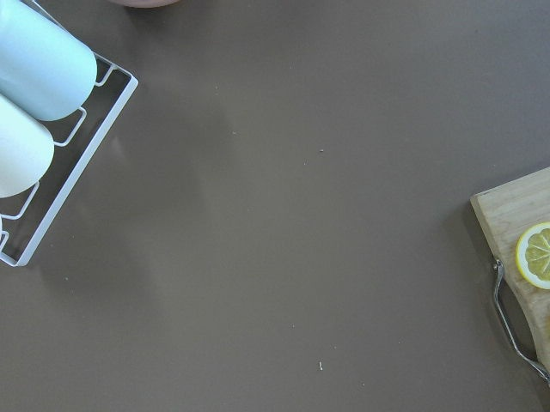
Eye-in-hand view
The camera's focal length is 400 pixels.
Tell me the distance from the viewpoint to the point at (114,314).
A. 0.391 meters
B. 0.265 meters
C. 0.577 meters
A.

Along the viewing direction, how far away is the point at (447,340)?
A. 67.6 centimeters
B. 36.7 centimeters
B.

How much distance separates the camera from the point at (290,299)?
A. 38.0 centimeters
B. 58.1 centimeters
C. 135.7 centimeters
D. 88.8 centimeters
A.

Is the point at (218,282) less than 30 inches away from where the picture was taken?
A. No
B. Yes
B.

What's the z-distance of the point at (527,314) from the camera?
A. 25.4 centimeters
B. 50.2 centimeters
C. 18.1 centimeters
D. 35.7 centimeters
D.

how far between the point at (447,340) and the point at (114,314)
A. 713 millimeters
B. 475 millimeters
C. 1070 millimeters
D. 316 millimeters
D.

